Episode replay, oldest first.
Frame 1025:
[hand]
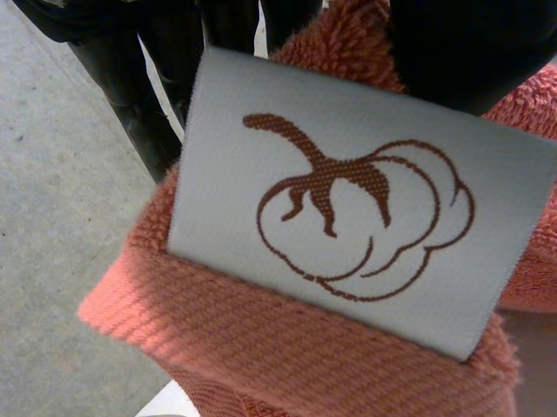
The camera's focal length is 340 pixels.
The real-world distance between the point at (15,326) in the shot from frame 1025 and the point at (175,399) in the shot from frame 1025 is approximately 0.28 meters.
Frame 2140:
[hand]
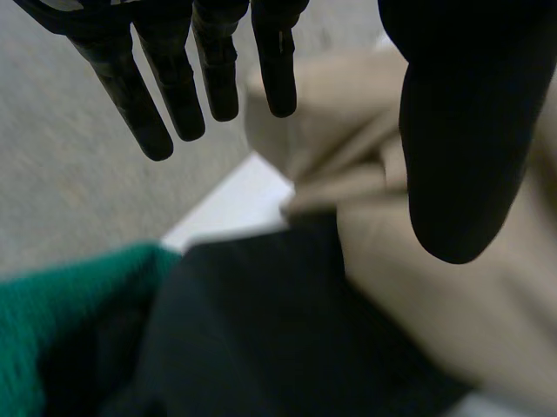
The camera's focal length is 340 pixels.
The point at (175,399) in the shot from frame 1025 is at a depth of 0.55 meters.
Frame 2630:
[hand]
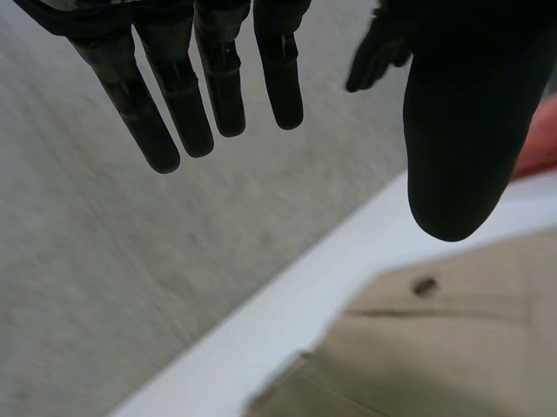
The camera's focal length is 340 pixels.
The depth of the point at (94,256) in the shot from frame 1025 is 0.59 meters.
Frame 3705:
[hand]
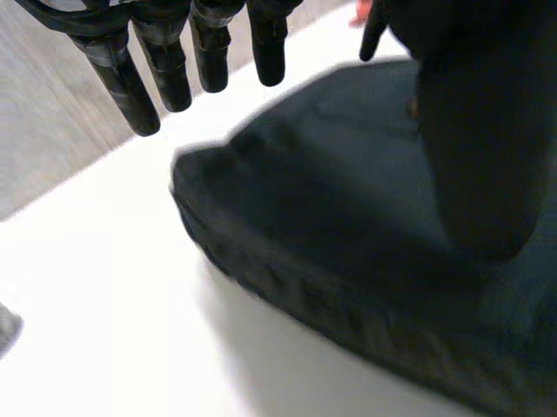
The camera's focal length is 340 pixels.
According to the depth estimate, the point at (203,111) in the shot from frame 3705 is 0.56 meters from the camera.
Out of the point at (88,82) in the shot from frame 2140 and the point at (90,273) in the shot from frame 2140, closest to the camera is the point at (90,273) in the shot from frame 2140.
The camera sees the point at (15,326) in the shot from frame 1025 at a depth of 0.54 meters.
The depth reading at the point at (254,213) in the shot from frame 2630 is 0.65 meters.
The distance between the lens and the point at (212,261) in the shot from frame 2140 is 0.20 meters.
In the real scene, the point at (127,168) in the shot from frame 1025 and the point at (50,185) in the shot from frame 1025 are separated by 0.13 meters, point to point.
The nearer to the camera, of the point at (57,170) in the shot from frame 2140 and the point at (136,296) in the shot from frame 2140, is the point at (136,296) in the shot from frame 2140.
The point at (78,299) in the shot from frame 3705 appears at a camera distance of 0.27 meters.
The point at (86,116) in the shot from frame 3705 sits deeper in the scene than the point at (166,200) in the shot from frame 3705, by 0.23 meters.
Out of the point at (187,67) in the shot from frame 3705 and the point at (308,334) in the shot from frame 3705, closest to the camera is the point at (308,334) in the shot from frame 3705.
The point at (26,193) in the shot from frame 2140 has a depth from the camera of 0.49 meters.
